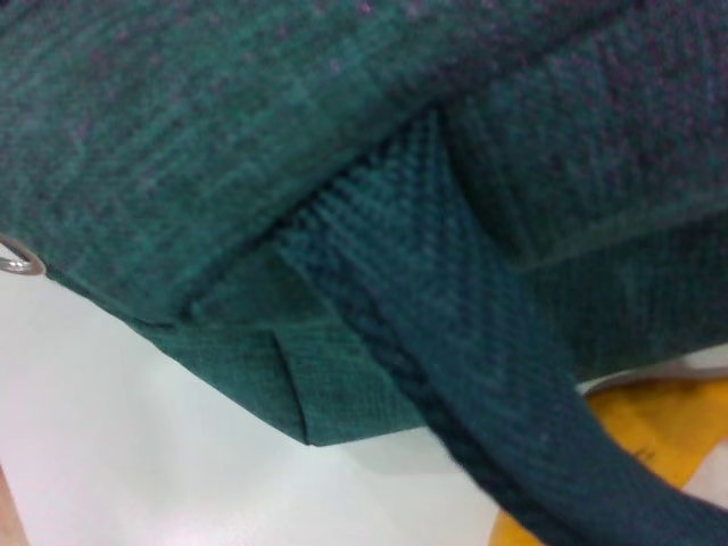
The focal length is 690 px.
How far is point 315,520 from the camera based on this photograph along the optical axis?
25.1cm

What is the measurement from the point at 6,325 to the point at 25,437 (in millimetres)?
47

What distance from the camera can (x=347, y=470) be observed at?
9.87 inches

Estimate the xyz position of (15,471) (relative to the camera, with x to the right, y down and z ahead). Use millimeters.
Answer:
(-145, 80, 284)

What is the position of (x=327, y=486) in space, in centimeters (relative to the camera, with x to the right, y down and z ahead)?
(-1.6, 7.7, 25.2)

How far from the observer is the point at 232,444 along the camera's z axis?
263mm

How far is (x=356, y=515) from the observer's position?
0.813ft

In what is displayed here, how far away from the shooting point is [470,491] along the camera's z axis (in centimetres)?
24.0

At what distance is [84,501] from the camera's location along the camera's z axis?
27.4 cm

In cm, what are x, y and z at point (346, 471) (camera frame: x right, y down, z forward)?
(-0.9, 7.1, 25.1)

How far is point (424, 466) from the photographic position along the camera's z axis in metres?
0.245

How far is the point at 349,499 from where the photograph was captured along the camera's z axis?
0.817 ft

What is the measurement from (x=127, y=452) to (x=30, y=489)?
4.7 cm

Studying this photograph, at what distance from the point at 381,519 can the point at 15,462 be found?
15.4 cm

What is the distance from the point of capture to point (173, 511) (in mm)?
265

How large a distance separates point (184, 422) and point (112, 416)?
32 millimetres
